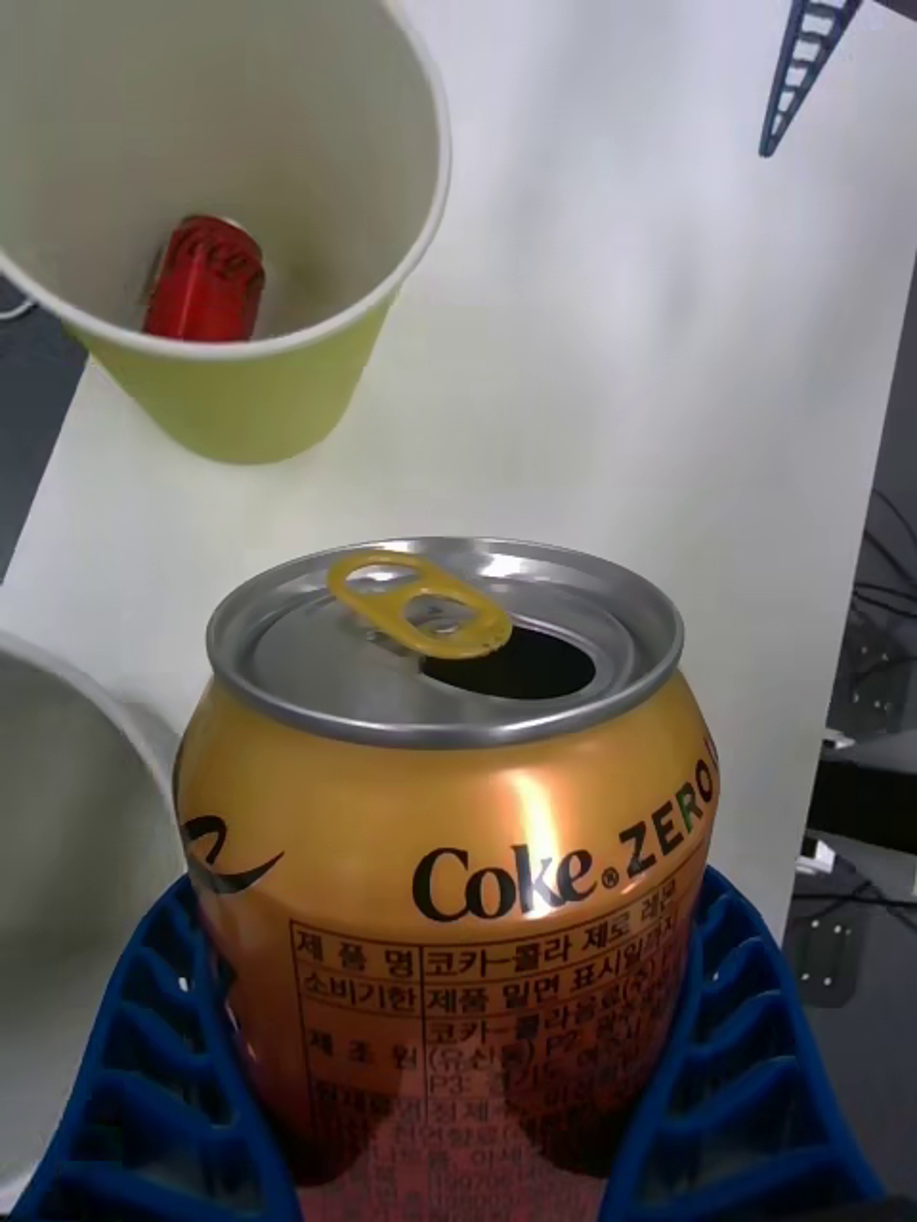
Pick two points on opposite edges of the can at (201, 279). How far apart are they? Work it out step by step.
Physical span ≈ 6.3 cm
Edges: (157, 270), (260, 292)
Span in the image = √((260 - 157)² + (292 - 270)²) = 105 px
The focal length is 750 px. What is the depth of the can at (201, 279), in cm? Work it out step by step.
Depth = focal length × physical span / span in the image = 750 × 6.3 / 105 = 45.0 cm
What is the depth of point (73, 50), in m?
0.350
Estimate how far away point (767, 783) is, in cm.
58.0
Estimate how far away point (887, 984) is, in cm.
149.8
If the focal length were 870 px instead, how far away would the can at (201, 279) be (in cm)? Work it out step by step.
Depth = focal length × physical span / span in the image = 870 × 6.3 / 105 = 52.2 cm
